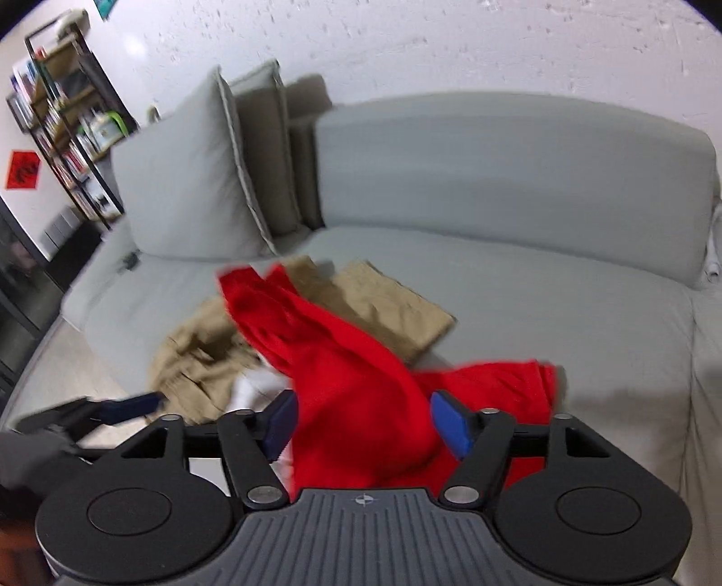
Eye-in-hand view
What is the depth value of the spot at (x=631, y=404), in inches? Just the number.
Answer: 11.8
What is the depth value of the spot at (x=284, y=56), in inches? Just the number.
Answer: 26.5
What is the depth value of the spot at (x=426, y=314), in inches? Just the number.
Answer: 19.2
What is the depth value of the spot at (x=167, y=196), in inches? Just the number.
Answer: 31.2
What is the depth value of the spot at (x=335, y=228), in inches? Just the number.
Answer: 29.5
